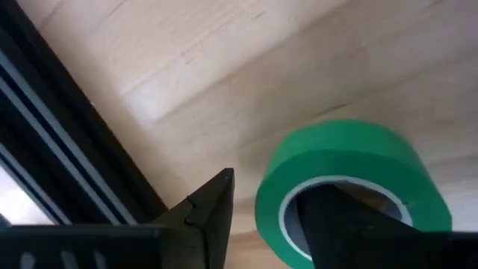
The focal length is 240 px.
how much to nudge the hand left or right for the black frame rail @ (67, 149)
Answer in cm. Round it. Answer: Left by 10 centimeters.
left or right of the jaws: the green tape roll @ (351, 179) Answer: Right.
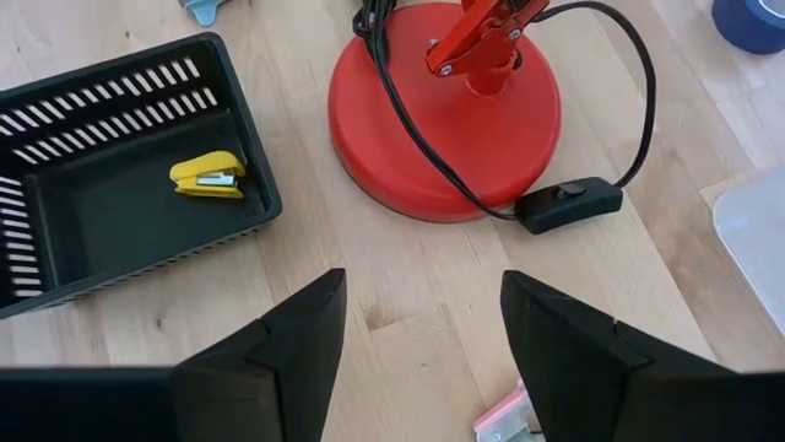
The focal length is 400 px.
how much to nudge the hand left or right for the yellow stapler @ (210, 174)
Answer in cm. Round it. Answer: Left by 12 centimeters.
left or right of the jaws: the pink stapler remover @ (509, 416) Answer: Right.
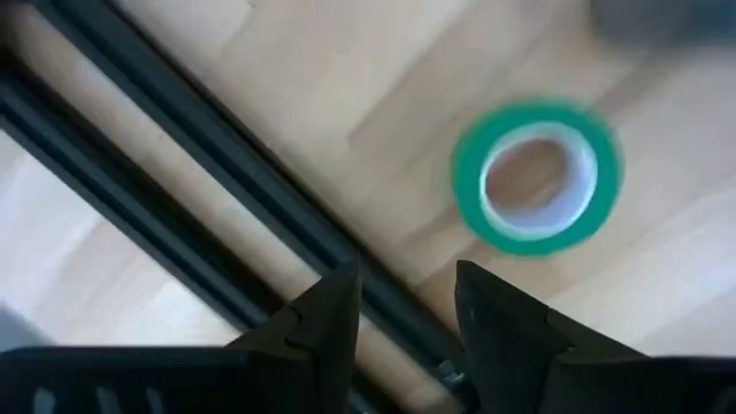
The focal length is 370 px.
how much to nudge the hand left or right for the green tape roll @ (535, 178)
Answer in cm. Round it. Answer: Right by 6 centimeters.
